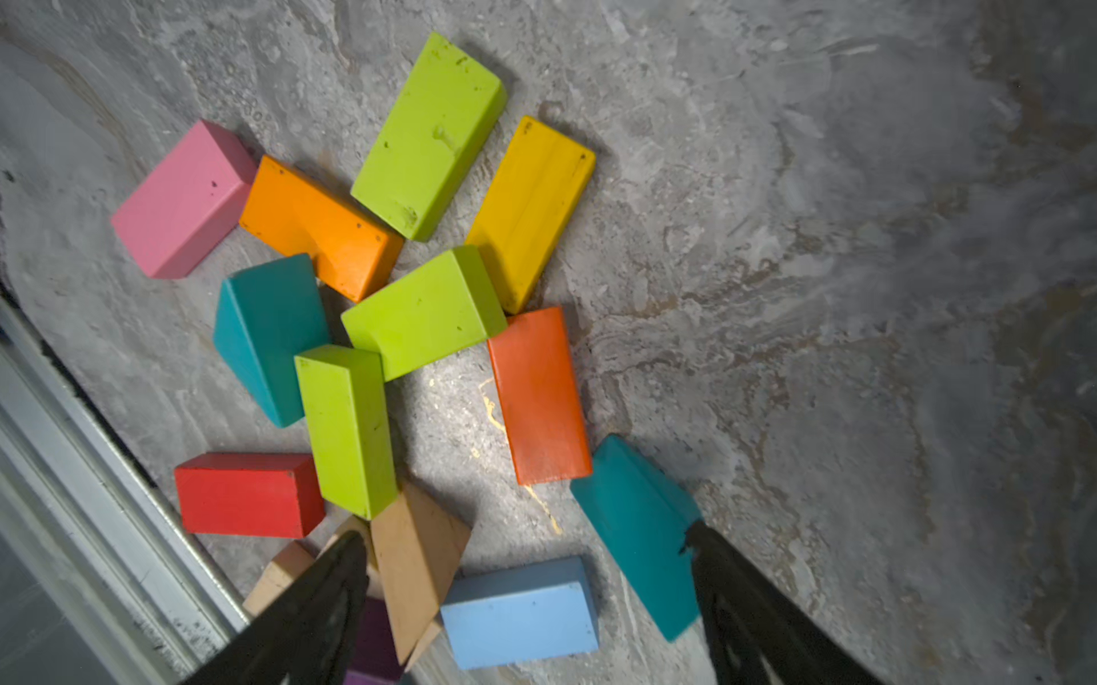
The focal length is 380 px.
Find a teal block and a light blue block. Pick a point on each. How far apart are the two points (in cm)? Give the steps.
Teal block: pixel (641, 533), depth ≈ 13.3 cm
Light blue block: pixel (519, 611), depth ≈ 15.3 cm
Difference across the image ≈ 5.8 cm
Depth difference = 15.3 - 13.3 = 2.0 cm
Straight-line distance = sqrt(difference across the image^2 + depth difference^2) = sqrt(5.8^2 + 2.0^2) = 6.1 cm
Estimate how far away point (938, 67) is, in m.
0.13
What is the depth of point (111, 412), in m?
0.18
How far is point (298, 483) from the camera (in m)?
0.16
